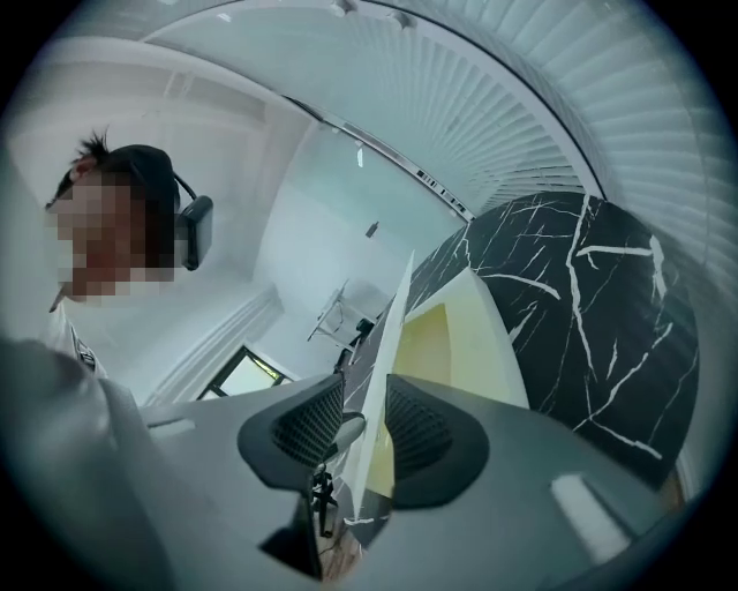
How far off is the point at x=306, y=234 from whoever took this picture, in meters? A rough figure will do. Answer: 2.4 m
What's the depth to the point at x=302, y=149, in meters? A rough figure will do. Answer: 1.8 m
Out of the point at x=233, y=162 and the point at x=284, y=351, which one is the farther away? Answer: The point at x=284, y=351
